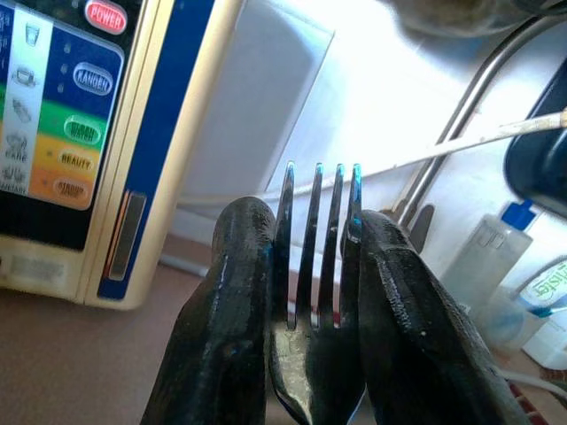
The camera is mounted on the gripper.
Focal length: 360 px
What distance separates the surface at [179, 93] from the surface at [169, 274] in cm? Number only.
21.1

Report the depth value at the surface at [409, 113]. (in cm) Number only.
41.3

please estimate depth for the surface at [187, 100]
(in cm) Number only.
21.2

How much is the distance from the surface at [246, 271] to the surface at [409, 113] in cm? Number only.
39.9

